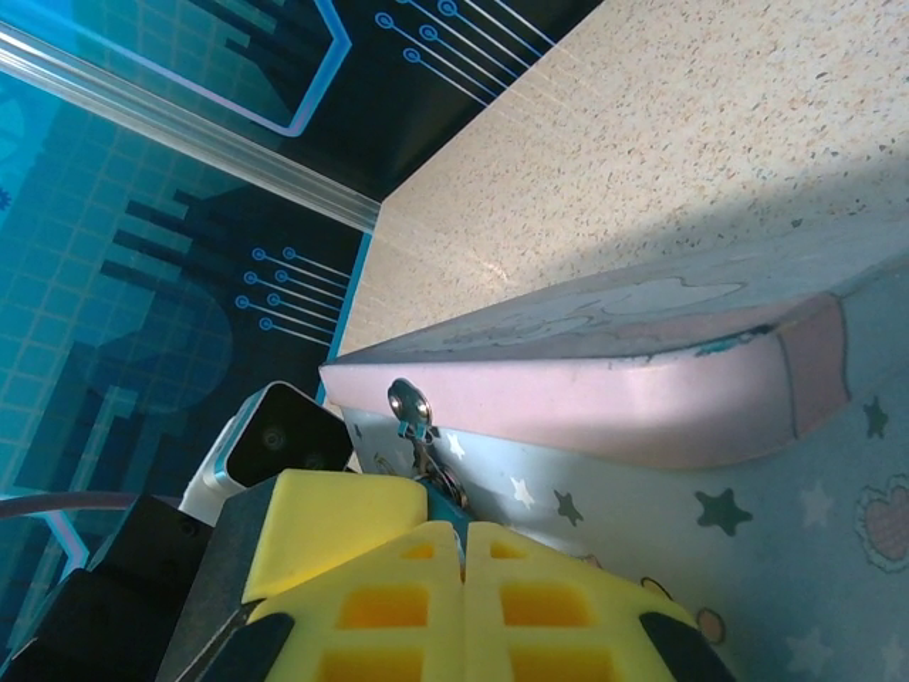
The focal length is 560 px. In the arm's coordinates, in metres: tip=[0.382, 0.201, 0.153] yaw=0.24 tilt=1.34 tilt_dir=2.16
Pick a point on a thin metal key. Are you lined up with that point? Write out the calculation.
Thin metal key: pixel (439, 479)
Where the gripper would land if lowered straight down: (892, 652)
Error right in the image ~ -0.030 m
Error up in the image ~ 0.030 m
Image right, in the arm's axes = (cos(yaw), sin(yaw)) = (cos(0.24), sin(0.24)) = (0.971, 0.238)
Image up, in the arm's axes = (-sin(yaw), cos(yaw)) = (-0.238, 0.971)
Move = error right * image right + error up * image up = -0.030 * (0.971, 0.238) + 0.030 * (-0.238, 0.971) = (-0.036, 0.022) m
New position = tip + move = (0.382, 0.201) + (-0.036, 0.022) = (0.346, 0.223) m
Length of the move = sqrt((-0.036)**2 + 0.022**2) = 0.042 m
Lined up (within 0.02 m)? 0.042 >= 0.02, so no
